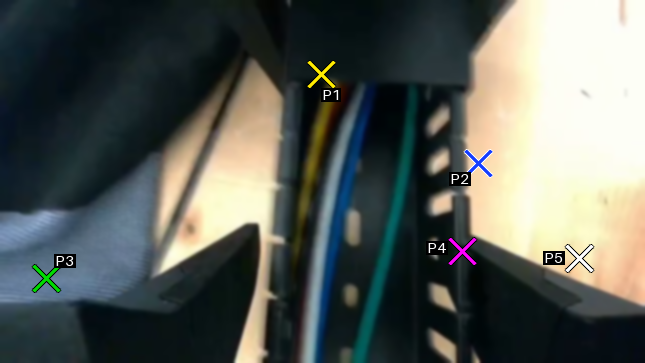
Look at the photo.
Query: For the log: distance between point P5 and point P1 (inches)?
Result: 4.8
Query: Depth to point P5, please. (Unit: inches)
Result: 4.9
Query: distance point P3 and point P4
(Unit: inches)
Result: 5.2
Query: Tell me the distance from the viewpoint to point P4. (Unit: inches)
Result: 3.5
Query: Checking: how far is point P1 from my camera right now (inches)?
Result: 3.3
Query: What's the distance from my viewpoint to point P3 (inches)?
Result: 4.2
